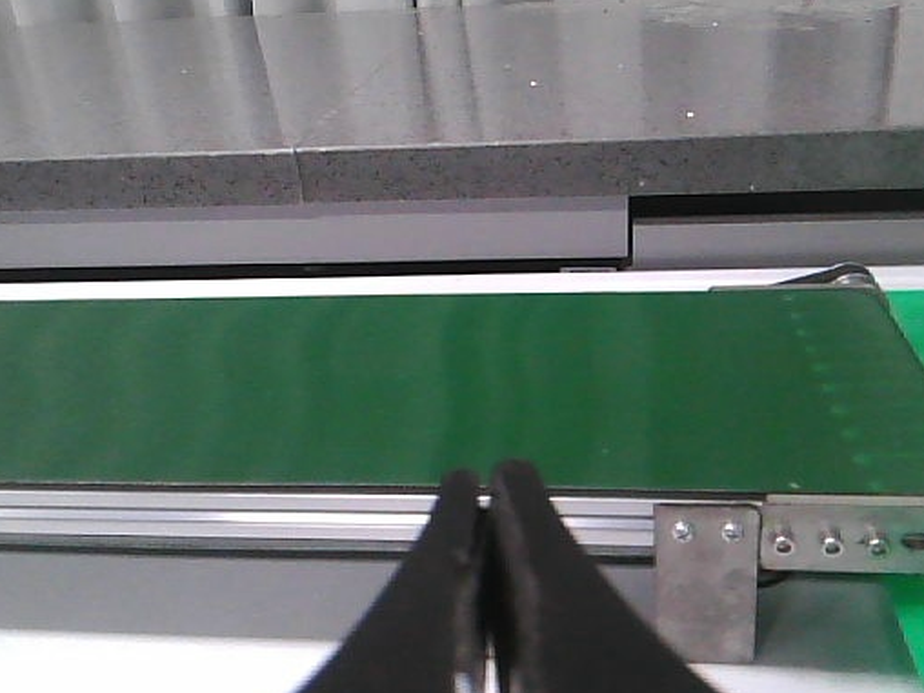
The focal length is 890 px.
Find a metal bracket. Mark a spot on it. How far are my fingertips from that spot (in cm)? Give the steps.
Where the fingertips would meet: pixel (497, 534), depth ≈ 11.7 cm
Metal bracket: pixel (706, 542), depth ≈ 28.8 cm
Forward = object depth - fingertip depth = 28.8 - 11.7 = 17.1 cm
Right of the fingertips ≈ 6.8 cm
Down from the fingertips ≈ 4.9 cm
Distance = √(forward² + right² + down²) = √(17.1² + 6.8² + 4.9²) = 19.0 cm
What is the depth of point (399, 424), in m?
0.338
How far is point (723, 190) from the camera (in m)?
0.563
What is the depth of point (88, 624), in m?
0.353
